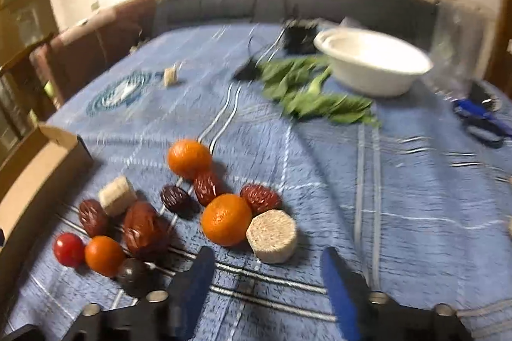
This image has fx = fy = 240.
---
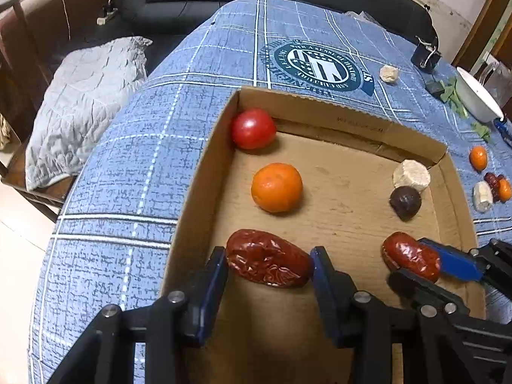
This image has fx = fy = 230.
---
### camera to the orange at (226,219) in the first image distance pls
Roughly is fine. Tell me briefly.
Maybe 135 millimeters.

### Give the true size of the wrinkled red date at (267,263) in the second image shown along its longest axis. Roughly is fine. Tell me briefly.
Roughly 43 millimeters.

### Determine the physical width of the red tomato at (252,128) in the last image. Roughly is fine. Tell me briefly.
About 32 millimeters across.

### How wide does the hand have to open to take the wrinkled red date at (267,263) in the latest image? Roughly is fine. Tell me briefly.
About 25 millimeters, judging by the image.

